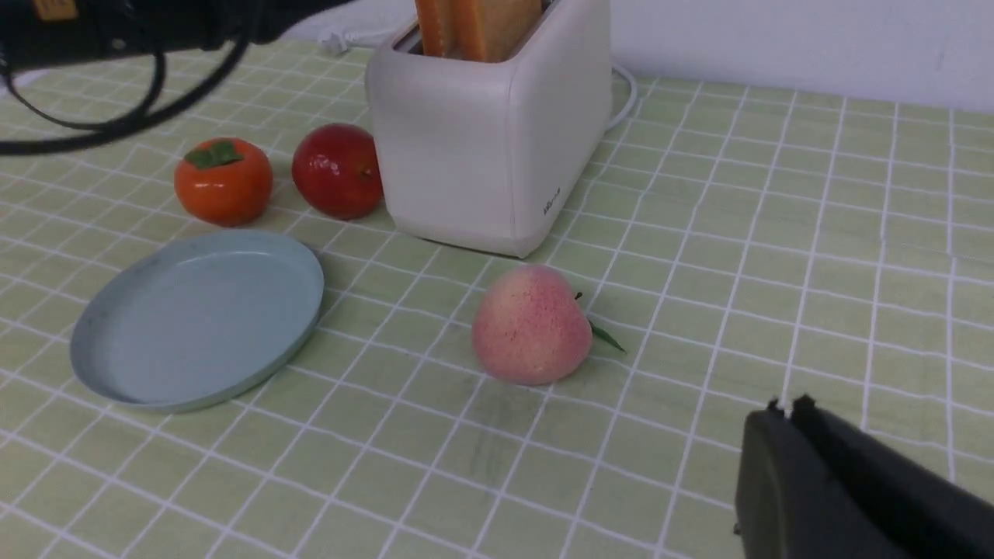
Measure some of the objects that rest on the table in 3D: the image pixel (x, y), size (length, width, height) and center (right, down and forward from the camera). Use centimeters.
pink peach: [530, 327], [6.5, 5.8, 7.5], [2.2, 4.2, 45.8] cm

